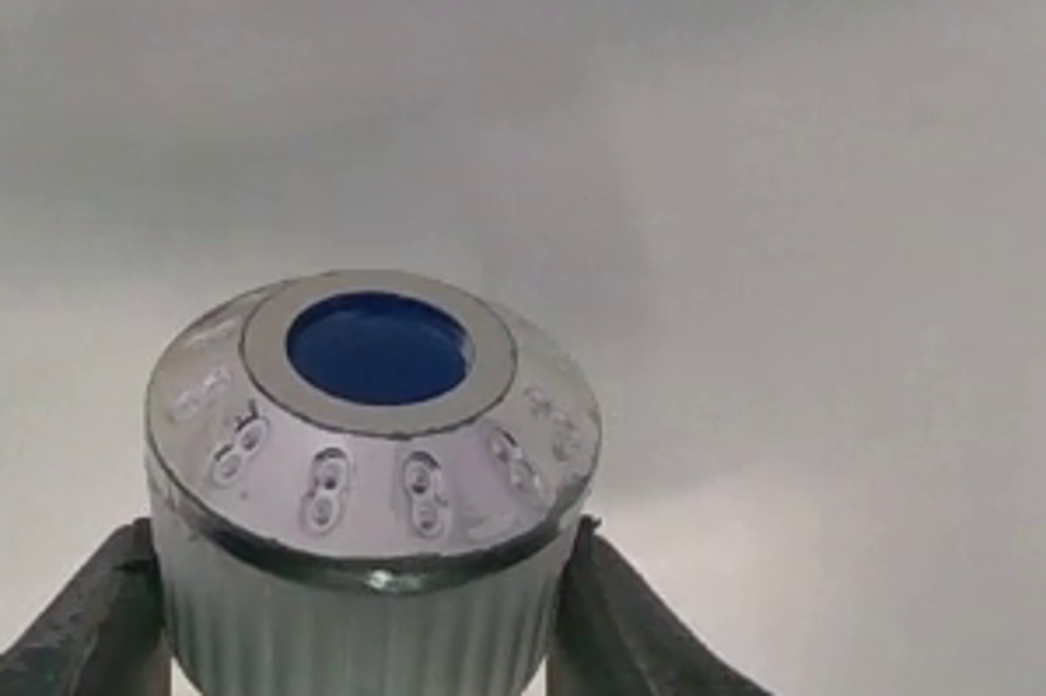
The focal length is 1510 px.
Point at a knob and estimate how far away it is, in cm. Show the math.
Pixel: (365, 403)
Edges: (155, 522), (575, 522)
Size in pixels = 575 - 155 = 420 px
True size ~ 3.4 cm
Depth = focal length * true size / size in pixels = 1510 * 3.4 / 420 = 12.2 cm
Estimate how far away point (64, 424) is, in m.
0.213
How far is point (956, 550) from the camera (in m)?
0.200
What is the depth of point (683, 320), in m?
0.191
